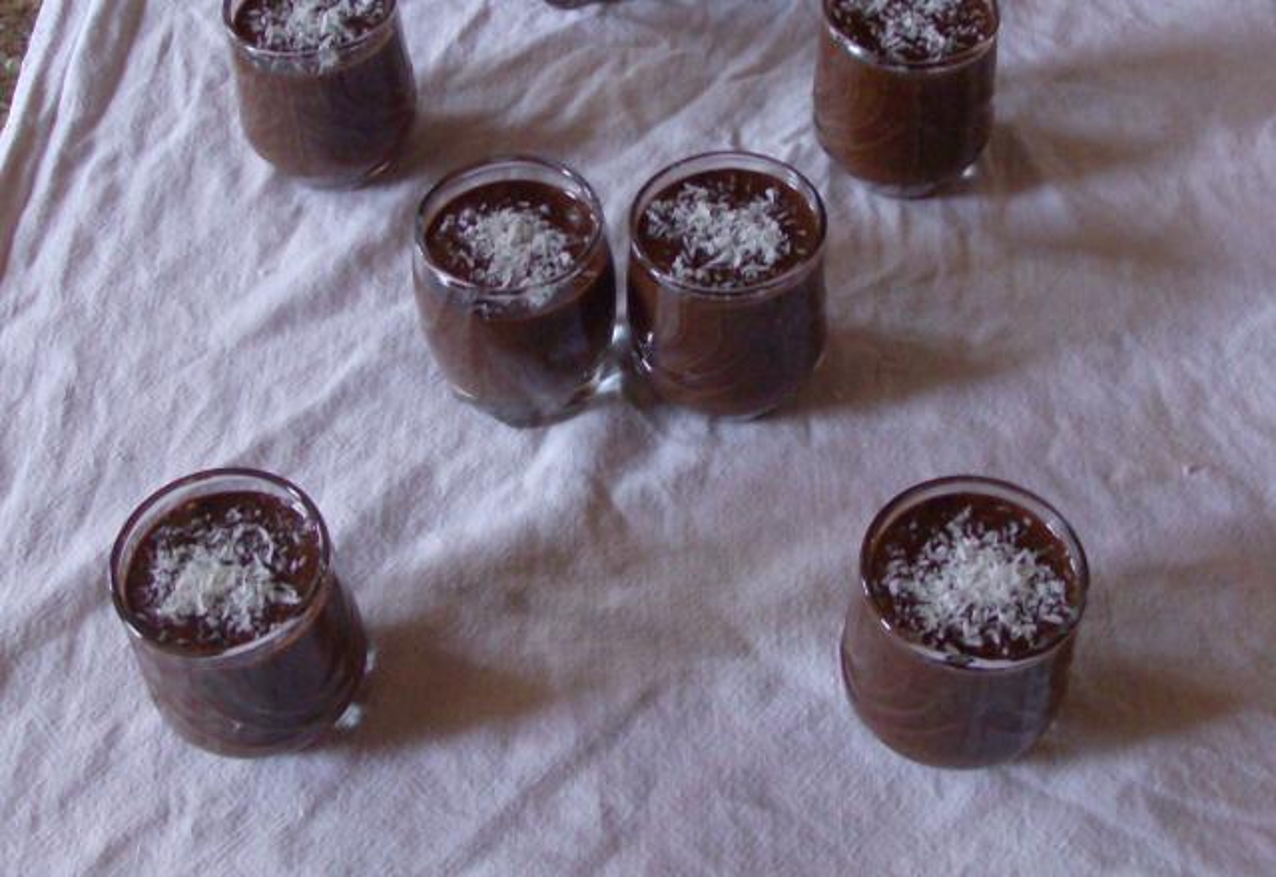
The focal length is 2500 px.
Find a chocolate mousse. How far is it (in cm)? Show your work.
Position in the image: (238, 612)
Edges: (182, 481), (296, 746)
Apparent size = sqrt((296 - 182)^2 + (746 - 481)^2) = 288 px
Real size: about 7.3 cm
Distance from the camera = focal length * real size / apparent size = 2500 * 7.3 / 288 = 63.4 cm
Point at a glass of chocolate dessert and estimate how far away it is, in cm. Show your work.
Position in the image: (963, 620)
Edges: (934, 764), (991, 481)
Apparent size = sqrt((991 - 934)^2 + (764 - 481)^2) = 289 px
Real size: about 7.3 cm
Distance from the camera = focal length * real size / apparent size = 2500 * 7.3 / 289 = 63.1 cm
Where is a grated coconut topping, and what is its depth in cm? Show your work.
Position in the image: (977, 590)
Edges: (886, 575), (1075, 608)
Apparent size = sqrt((1075 - 886)^2 + (608 - 575)^2) = 192 px
Real size: about 4.8 cm
Distance from the camera = focal length * real size / apparent size = 2500 * 4.8 / 192 = 62.5 cm
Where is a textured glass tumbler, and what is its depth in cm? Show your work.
Position in the image: (944, 680)
Edges: (940, 766), (977, 479)
Apparent size = sqrt((977 - 940)^2 + (766 - 479)^2) = 289 px
Real size: about 7.3 cm
Distance from the camera = focal length * real size / apparent size = 2500 * 7.3 / 289 = 63.1 cm
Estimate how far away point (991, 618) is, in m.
0.620
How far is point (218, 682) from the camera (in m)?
0.624
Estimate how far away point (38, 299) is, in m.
0.752
